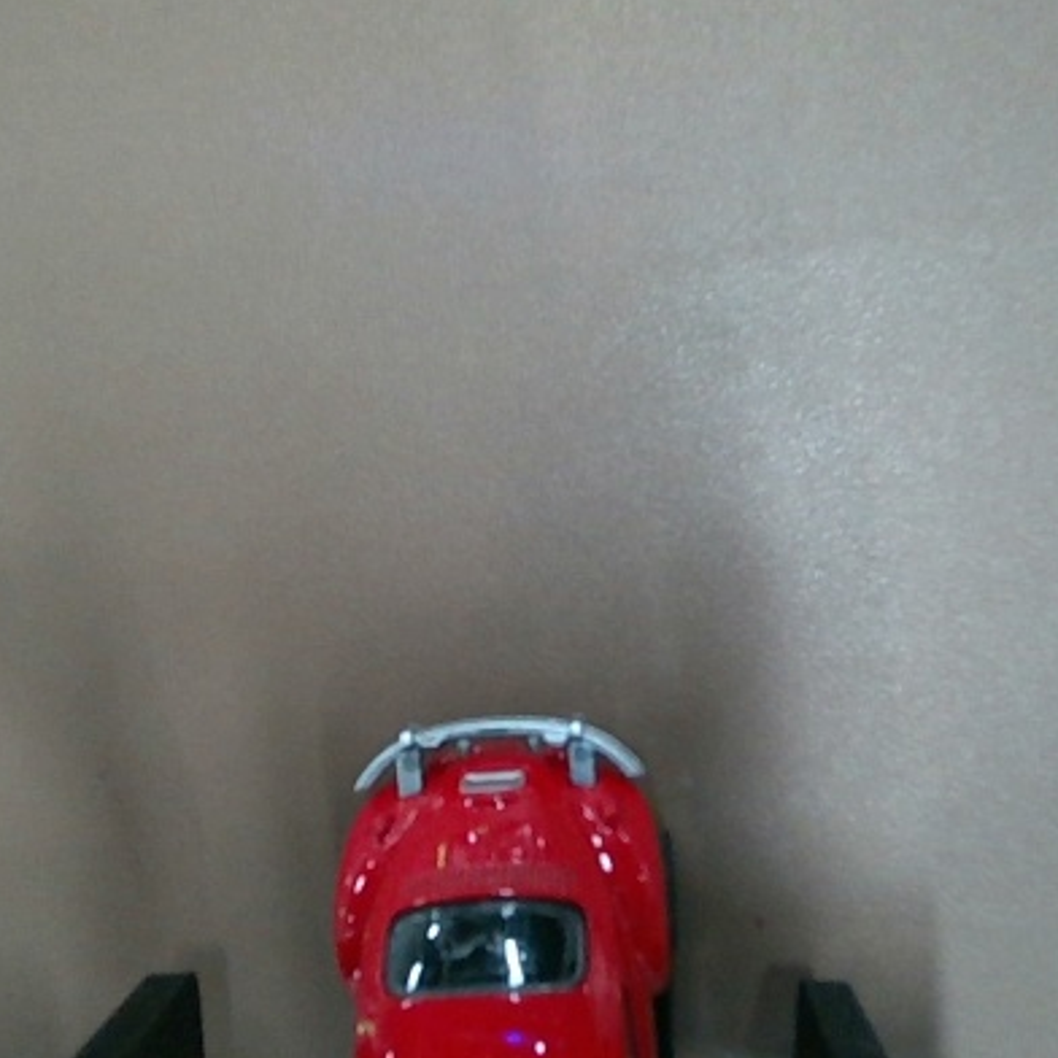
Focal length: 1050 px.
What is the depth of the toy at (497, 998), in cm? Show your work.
Actual span ≈ 4.0 cm
Endpoints: (357, 1004), (665, 991)
Span in pixels = sqrt((665 - 357)^2 + (1004 - 991)^2) = 308 px
Distance = focal length * actual span / span in pixels = 1050 * 4.0 / 308 = 13.6 cm
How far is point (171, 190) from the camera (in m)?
0.146
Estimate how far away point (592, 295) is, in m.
0.145
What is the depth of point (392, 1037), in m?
0.120
